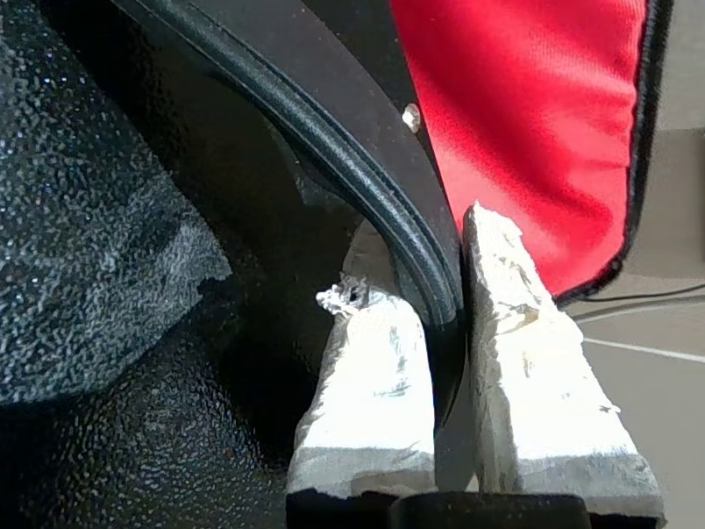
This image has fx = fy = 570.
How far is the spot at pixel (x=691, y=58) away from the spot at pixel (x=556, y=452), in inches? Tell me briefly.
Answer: roughly 10.6 inches
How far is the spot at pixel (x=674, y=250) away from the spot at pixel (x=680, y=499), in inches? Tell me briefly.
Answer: roughly 12.3 inches
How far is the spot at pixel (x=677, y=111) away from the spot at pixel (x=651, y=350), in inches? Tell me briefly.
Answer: roughly 16.3 inches
